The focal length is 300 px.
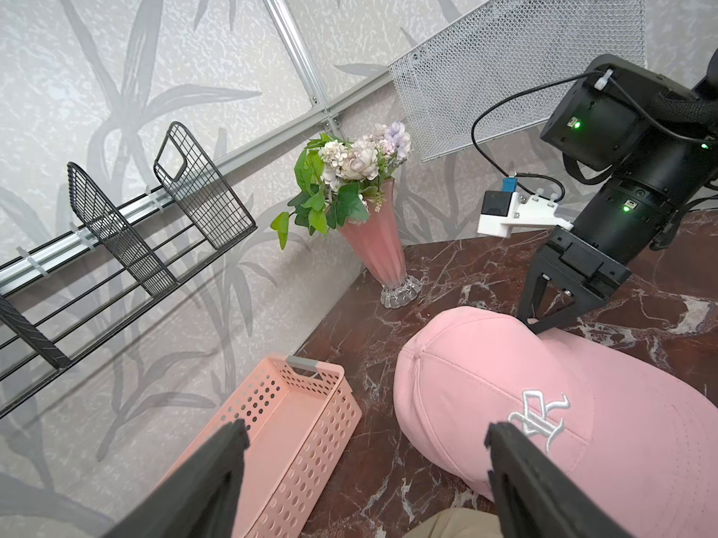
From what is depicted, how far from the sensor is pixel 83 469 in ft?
1.502

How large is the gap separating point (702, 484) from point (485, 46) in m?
0.612

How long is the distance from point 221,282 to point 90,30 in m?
0.433

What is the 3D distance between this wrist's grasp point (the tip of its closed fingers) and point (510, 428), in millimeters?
43

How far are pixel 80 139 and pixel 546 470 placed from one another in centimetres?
66.9

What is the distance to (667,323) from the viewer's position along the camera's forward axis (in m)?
0.346

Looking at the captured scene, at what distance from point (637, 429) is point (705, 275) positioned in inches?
12.09

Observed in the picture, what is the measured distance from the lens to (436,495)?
12.78 inches

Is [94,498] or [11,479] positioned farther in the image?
[94,498]

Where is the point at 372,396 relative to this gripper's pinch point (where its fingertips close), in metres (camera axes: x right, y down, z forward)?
(0.020, 0.137, 0.377)

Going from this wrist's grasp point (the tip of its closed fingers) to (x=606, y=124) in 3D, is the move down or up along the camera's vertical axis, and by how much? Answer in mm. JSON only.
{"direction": "up", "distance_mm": 157}

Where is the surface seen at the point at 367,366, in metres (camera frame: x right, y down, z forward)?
(0.015, 0.160, 0.534)

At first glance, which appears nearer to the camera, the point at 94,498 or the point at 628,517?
the point at 628,517

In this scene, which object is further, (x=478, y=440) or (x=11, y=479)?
(x=11, y=479)

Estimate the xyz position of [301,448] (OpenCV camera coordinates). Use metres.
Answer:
(-0.068, 0.199, 0.361)

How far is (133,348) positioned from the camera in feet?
1.671

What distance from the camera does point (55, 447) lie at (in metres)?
0.440

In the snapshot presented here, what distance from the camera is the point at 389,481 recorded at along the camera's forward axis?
360mm

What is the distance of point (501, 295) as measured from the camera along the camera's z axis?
51.1 centimetres

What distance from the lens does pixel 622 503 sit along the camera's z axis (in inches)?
7.54

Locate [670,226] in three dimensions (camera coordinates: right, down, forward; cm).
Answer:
(26.5, -3.4, 25.1)

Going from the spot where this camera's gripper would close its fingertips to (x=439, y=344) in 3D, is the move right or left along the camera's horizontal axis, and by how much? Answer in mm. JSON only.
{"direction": "right", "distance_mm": 64}

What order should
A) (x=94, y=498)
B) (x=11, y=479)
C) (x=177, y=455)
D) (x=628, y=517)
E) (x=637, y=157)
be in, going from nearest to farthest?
(x=628, y=517) < (x=637, y=157) < (x=11, y=479) < (x=94, y=498) < (x=177, y=455)

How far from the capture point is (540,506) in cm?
6.6

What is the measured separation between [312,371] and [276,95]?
60.5cm

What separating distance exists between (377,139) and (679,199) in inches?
16.25

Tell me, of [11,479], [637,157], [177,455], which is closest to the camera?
[637,157]
